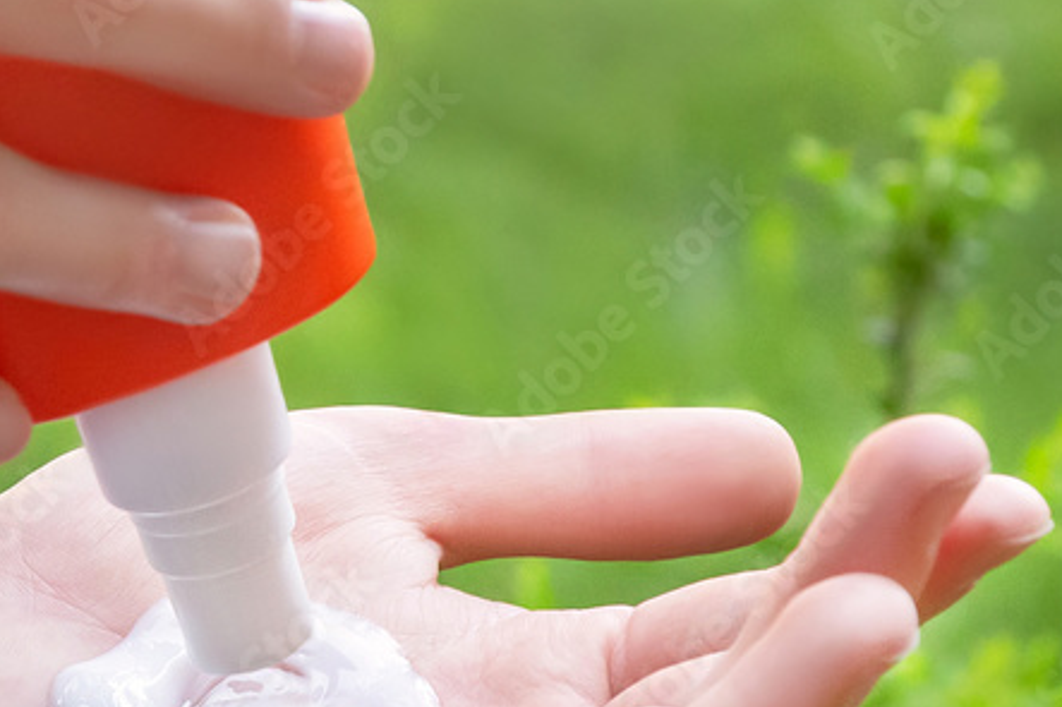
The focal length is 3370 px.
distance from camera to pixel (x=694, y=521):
44.9 cm
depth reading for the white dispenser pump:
40.6 cm
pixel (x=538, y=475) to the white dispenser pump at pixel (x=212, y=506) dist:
7.5 cm
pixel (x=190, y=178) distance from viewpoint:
37.9 cm
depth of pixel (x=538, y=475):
46.4 cm
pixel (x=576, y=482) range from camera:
45.7 cm
